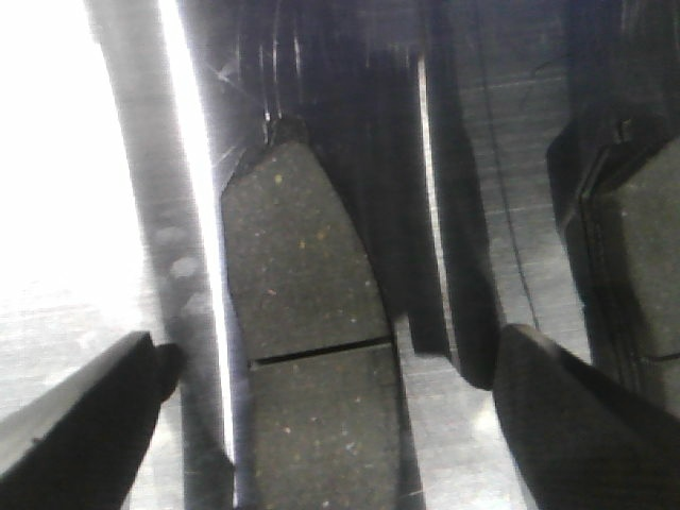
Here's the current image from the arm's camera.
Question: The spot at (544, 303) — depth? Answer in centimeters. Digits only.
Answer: 12

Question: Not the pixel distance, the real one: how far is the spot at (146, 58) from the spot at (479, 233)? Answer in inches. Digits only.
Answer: 3

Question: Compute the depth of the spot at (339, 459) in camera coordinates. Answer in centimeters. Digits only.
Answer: 11

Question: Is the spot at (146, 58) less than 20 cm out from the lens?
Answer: yes

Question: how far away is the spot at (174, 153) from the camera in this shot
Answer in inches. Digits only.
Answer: 5

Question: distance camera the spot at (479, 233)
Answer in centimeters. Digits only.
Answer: 12

